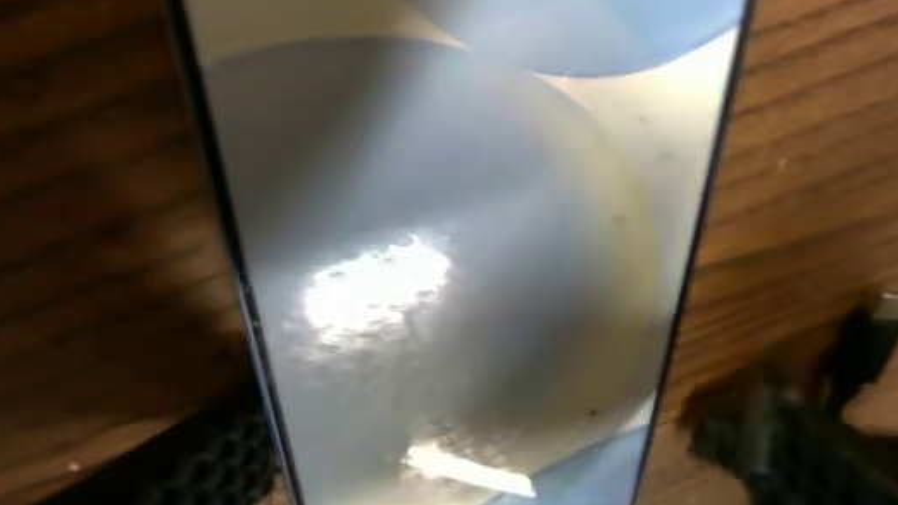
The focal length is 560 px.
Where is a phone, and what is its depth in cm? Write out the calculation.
Location: (473, 211)
Opposite edges: (221, 210), (704, 210)
Size in the image = 704 - 221 = 483 px
True size: about 6.3 cm
Distance from the camera = focal length * true size / size in the image = 560 * 6.3 / 483 = 7.3 cm
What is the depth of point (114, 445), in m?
0.090
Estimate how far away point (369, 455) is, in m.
0.090
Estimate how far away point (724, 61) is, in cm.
6.8
